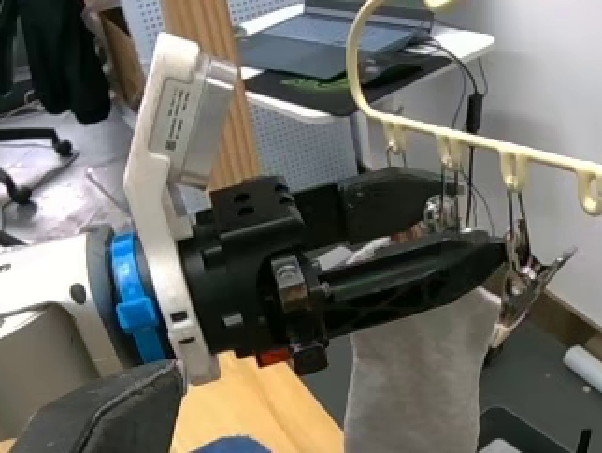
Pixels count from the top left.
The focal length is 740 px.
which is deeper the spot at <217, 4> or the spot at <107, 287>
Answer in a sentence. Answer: I think the spot at <217, 4>.
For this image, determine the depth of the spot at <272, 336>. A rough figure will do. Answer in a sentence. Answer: It's about 25 cm away.
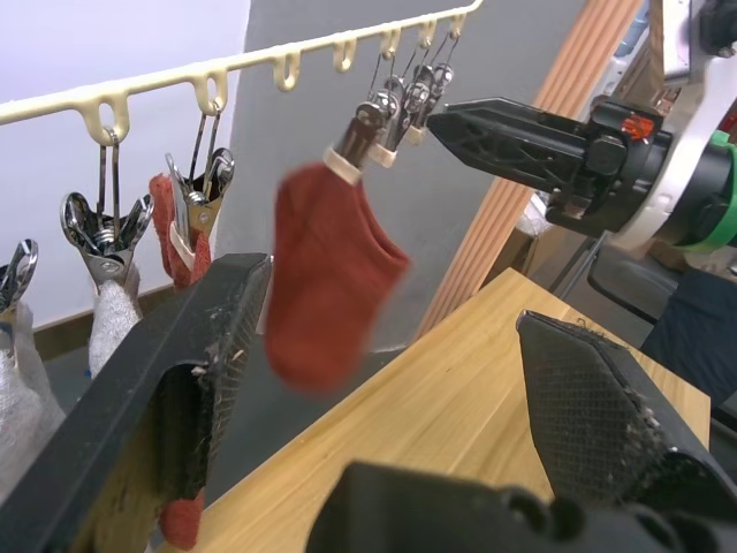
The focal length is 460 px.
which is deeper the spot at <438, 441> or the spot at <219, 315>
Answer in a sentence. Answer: I think the spot at <438, 441>.
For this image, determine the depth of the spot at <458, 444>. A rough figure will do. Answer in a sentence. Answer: It's about 35 cm away.
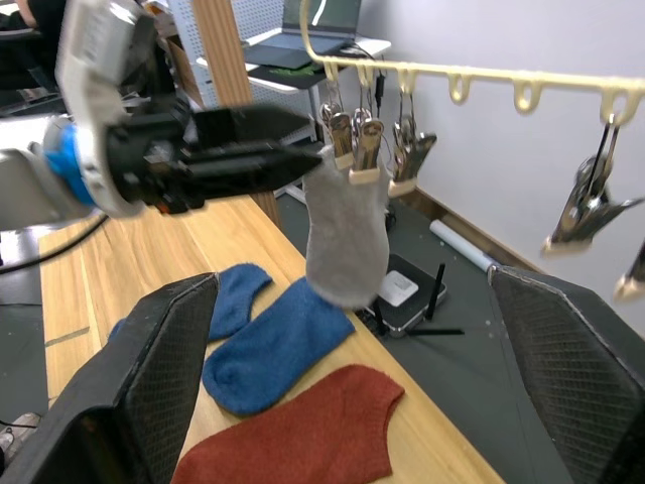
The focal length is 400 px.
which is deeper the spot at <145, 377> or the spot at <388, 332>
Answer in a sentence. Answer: I think the spot at <388, 332>.
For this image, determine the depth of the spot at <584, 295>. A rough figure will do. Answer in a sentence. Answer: It's about 7 cm away.
